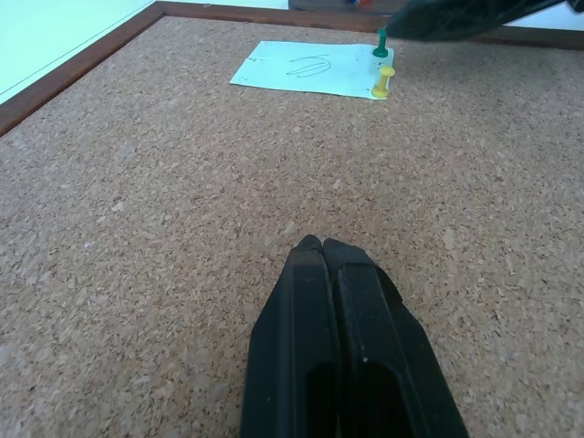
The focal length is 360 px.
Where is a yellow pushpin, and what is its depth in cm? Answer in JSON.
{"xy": [380, 90], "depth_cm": 16.5}
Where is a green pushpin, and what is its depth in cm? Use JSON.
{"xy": [380, 52], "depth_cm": 18.7}
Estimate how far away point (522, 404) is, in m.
0.080
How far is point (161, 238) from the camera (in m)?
0.116
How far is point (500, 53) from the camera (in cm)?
18.5
